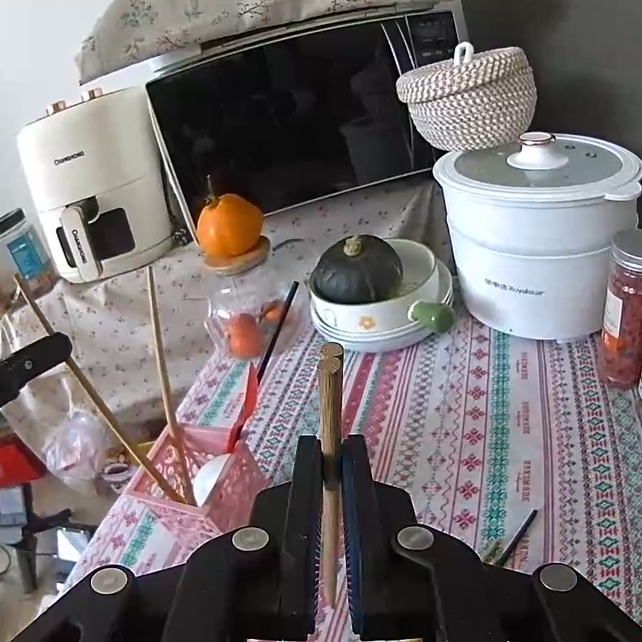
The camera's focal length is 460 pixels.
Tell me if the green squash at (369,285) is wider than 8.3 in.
No
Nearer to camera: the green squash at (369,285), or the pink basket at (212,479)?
The pink basket is the nearer one.
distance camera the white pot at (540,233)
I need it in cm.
38.3 cm from the camera.
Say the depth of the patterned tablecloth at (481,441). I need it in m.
About 0.390 m.
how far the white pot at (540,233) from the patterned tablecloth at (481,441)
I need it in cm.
Straight line: 19.7 cm.
